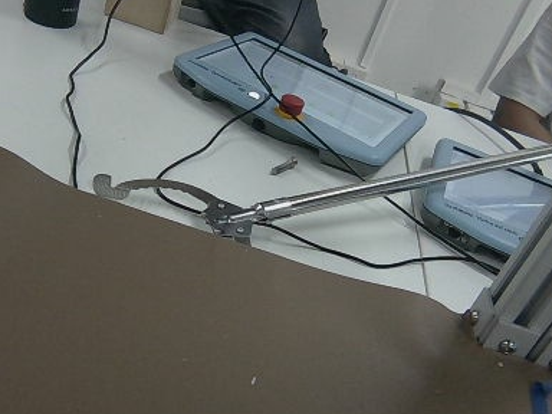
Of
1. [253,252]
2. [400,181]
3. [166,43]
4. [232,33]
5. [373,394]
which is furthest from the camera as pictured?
[232,33]

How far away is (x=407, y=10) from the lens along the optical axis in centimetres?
217.9

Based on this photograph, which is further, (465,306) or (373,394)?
(465,306)

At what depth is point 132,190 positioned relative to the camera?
62.1cm

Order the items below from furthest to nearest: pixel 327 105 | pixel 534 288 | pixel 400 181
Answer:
pixel 327 105
pixel 400 181
pixel 534 288

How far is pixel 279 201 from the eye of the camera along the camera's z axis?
628mm

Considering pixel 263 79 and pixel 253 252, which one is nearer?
pixel 253 252

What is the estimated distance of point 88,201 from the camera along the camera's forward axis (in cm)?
40.7

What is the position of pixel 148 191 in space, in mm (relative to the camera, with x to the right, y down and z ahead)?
(-121, -14, 626)

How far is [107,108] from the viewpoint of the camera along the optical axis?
2.413ft

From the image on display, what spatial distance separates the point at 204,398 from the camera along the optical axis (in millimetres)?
313

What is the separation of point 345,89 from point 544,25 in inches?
23.51

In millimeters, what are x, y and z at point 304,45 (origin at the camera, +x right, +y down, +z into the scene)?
(47, -275, 1140)

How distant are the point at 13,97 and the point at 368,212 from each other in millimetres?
399

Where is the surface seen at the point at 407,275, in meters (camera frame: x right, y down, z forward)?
(0.126, 0.066, 0.654)

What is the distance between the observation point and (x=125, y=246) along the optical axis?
38.3 cm

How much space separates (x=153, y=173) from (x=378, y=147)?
286 mm

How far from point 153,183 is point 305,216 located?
16.0cm

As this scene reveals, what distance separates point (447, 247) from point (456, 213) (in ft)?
0.123

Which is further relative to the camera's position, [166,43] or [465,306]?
[166,43]

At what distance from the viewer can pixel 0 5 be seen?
0.874 m

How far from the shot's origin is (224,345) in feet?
1.132

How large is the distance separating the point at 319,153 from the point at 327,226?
5.25 inches
